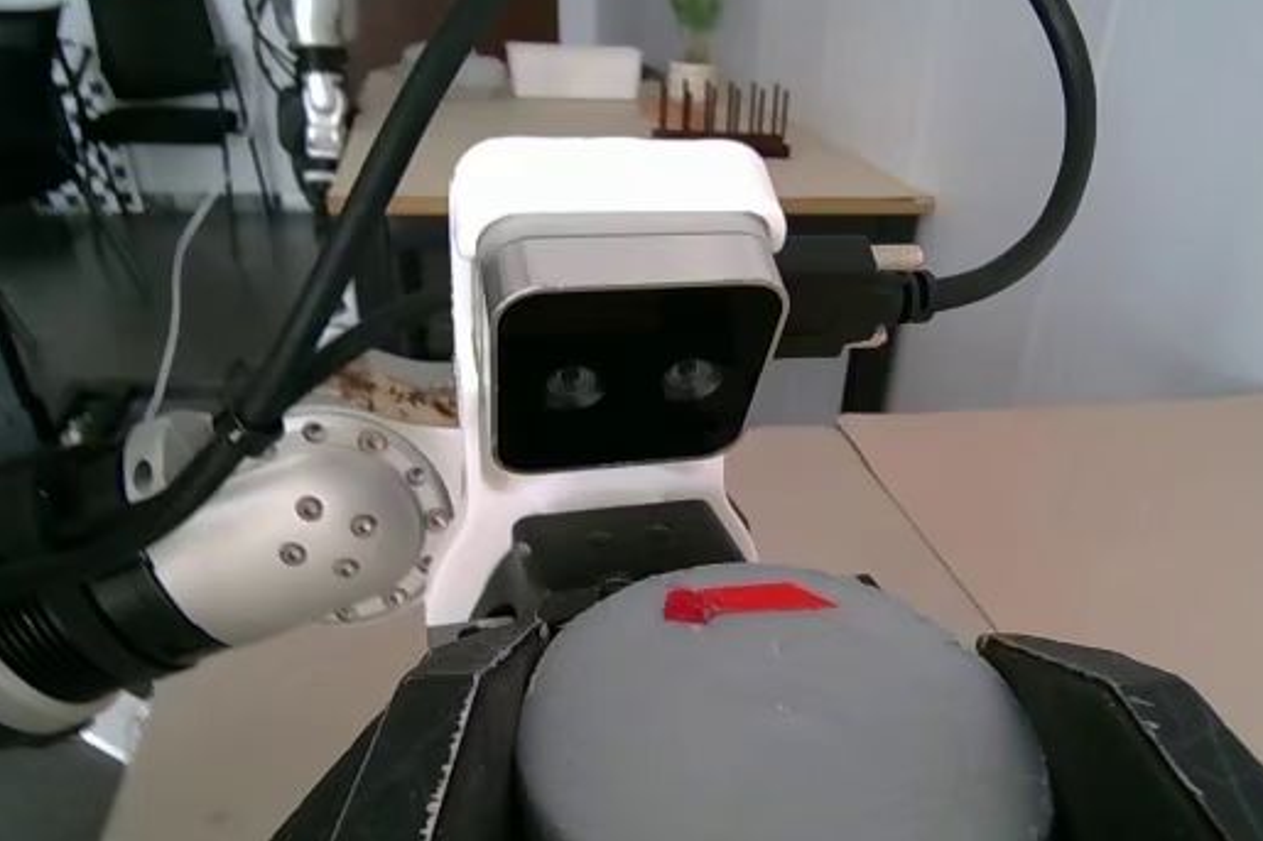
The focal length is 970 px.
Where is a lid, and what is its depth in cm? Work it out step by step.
Location: (783, 756)
Edge pixels: (526, 791), (1048, 791)
Size in the image = 1048 - 526 = 522 px
Real size ~ 4.3 cm
Distance = focal length * real size / size in the image = 970 * 4.3 / 522 = 8.0 cm
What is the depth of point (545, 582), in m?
0.150
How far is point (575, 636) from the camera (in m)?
0.095
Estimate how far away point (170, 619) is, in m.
0.229
